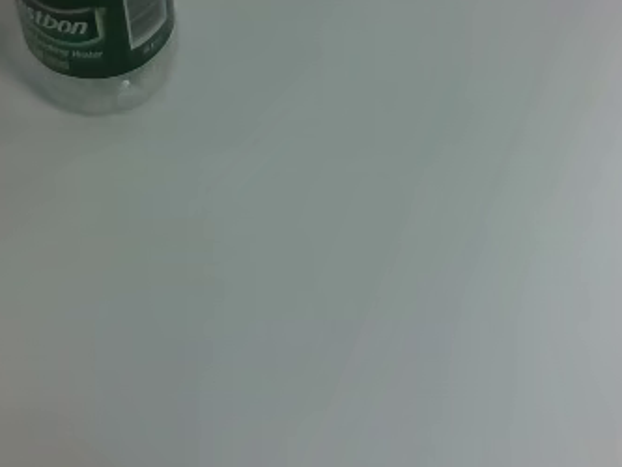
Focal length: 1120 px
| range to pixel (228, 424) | 374 millimetres |
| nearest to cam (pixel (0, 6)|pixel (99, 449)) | Pixel (99, 449) |
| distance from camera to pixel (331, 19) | 480 millimetres |
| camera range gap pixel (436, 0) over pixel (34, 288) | 87 millimetres |
